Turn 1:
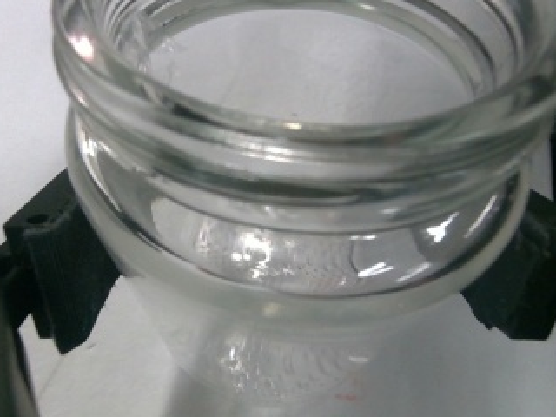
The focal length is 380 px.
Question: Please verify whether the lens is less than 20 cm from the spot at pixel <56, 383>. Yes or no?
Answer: Yes

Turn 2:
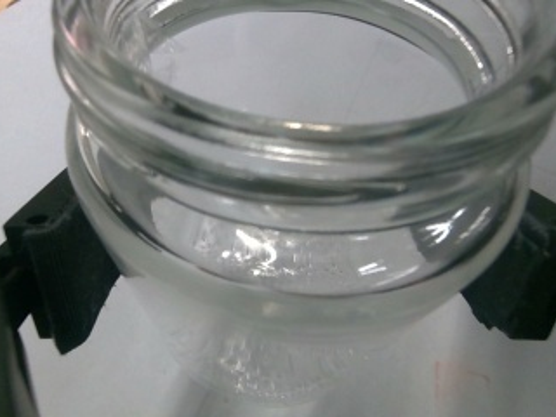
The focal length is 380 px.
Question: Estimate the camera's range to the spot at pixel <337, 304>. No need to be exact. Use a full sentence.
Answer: The range from the camera to the spot at pixel <337, 304> is 7 cm.

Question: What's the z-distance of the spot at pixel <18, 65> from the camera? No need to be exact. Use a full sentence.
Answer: The depth at the spot at pixel <18, 65> is 26 cm.

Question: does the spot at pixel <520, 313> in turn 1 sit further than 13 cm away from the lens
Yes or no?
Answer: No

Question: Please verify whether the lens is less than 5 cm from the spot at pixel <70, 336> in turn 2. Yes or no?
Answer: No

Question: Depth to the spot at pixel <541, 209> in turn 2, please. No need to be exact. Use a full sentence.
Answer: The distance between the lens and the spot at pixel <541, 209> in turn 2 is 8 cm.

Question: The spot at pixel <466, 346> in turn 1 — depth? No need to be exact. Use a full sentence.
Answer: The z-distance from the camera to the spot at pixel <466, 346> in turn 1 is 17 cm.

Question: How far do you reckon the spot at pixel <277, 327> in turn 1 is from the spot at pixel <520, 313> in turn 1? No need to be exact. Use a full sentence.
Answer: The real-world distance between the spot at pixel <277, 327> in turn 1 and the spot at pixel <520, 313> in turn 1 is approximately 5 cm.

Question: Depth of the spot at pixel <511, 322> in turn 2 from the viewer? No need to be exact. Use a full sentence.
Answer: The z-distance from the camera to the spot at pixel <511, 322> in turn 2 is 8 cm.

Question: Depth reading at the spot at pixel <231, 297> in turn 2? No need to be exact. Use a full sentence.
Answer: The spot at pixel <231, 297> in turn 2 sits 7 cm from the camera.

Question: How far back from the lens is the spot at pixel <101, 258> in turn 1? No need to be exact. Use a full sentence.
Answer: The spot at pixel <101, 258> in turn 1 has a depth from the camera of 9 cm.

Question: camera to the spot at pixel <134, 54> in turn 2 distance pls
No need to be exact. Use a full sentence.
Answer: Seen from the camera, the spot at pixel <134, 54> in turn 2 lies at a depth of 16 cm.

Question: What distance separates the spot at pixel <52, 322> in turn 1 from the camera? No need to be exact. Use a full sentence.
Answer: Relative to the camera, the spot at pixel <52, 322> in turn 1 sits at a depth of 7 cm.

